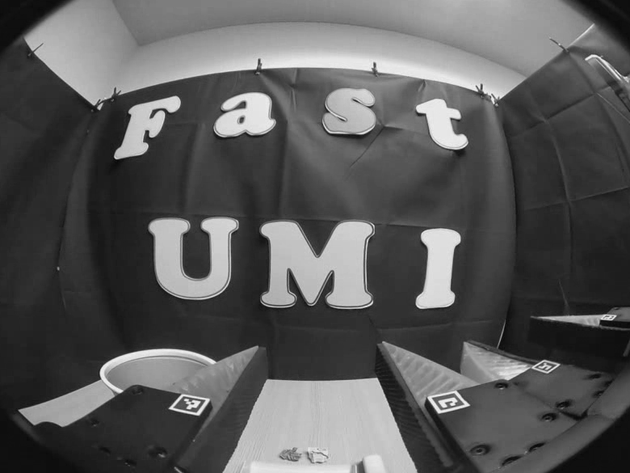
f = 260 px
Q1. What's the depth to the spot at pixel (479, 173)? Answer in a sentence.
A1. The z-distance from the camera to the spot at pixel (479, 173) is 78.2 cm.

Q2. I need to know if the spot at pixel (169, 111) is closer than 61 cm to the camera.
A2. nope

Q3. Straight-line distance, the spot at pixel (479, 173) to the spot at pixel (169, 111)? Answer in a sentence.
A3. The Euclidean distance from the spot at pixel (479, 173) to the spot at pixel (169, 111) measures 122.6 cm.

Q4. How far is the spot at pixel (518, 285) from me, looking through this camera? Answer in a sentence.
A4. The camera's distance to the spot at pixel (518, 285) comes out to 70.9 cm.

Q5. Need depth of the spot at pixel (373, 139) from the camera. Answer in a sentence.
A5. The spot at pixel (373, 139) has a depth from the camera of 78.5 cm.

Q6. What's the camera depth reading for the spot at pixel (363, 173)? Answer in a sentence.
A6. Measured from the camera, the spot at pixel (363, 173) is 76.9 cm away.

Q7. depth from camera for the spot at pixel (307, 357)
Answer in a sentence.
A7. Seen from the camera, the spot at pixel (307, 357) lies at a depth of 71.4 cm.

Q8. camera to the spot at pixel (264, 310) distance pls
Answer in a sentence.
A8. The depth at the spot at pixel (264, 310) is 72.1 cm.

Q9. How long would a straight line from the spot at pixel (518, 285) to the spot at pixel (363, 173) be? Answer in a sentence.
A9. The distance of the spot at pixel (518, 285) from the spot at pixel (363, 173) is about 73.5 cm.

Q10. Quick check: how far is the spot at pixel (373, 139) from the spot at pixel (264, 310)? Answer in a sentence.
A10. The distance separating the spot at pixel (373, 139) and the spot at pixel (264, 310) is roughly 70.9 cm.

